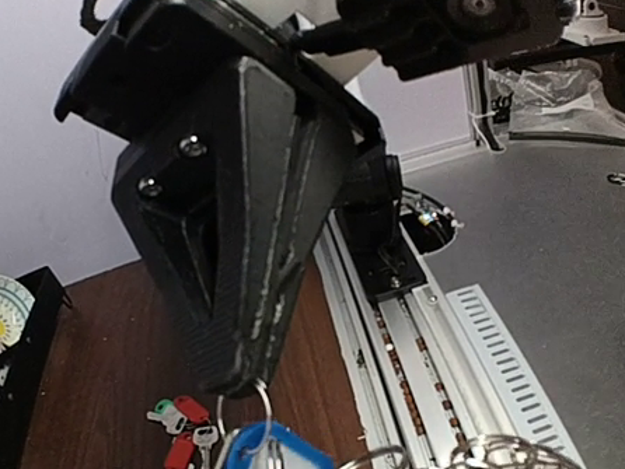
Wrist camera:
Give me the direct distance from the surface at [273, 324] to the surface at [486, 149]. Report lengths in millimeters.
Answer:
695
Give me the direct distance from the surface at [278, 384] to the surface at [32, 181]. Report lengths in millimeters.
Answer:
545
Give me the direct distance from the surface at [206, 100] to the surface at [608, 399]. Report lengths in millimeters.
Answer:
390
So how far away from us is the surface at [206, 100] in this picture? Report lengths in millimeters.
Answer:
116
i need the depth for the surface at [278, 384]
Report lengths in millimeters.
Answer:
449
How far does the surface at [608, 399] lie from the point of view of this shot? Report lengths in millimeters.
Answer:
329
